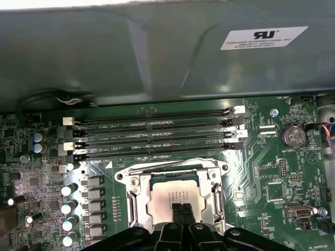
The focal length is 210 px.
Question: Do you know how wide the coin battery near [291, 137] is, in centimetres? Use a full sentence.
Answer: Measured across, the coin battery near [291, 137] comes to 2.3 cm.

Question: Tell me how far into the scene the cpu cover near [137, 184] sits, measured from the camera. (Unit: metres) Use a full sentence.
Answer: The z-distance from the camera to the cpu cover near [137, 184] is 0.177 m.

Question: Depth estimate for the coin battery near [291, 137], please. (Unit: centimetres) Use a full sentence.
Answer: The camera is separated from the coin battery near [291, 137] by 18.7 cm.

